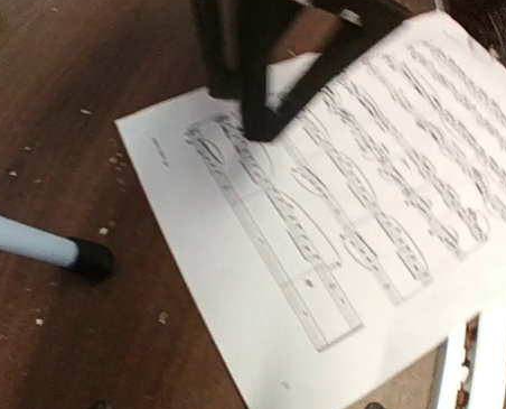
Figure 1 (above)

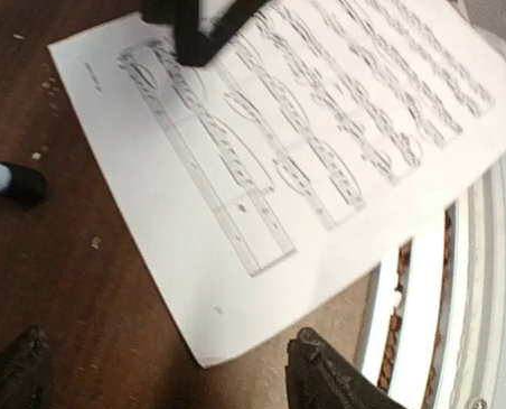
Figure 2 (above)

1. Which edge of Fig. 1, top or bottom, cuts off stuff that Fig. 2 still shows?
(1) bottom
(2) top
1
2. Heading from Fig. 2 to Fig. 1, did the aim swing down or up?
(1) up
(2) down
1
